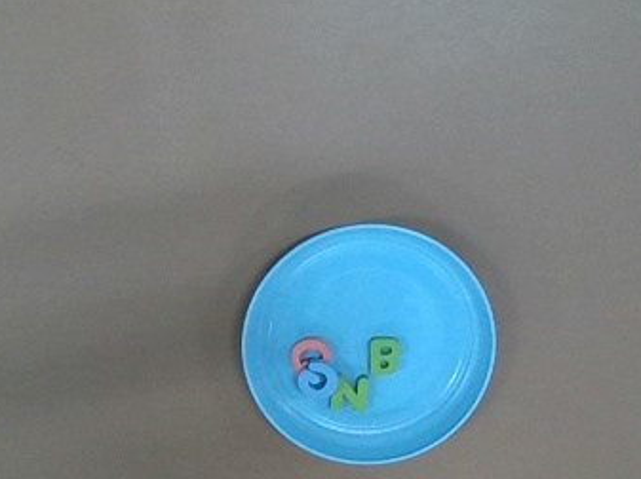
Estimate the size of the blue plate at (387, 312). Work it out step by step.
True size ~ 19.7 cm
Edges: (242, 344), (495, 344)
Size in the image = 495 - 242 = 253 px
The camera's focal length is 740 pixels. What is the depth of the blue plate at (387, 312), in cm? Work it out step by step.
Distance = focal length * true size / size in the image = 740 * 19.7 / 253 = 57.6 cm
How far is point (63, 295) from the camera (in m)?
0.58
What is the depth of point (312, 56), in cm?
54.3
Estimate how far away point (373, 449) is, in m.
0.60
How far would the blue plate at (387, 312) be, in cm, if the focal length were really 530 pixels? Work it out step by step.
Distance = focal length * true size / size in the image = 530 * 19.7 / 253 = 41.3 cm
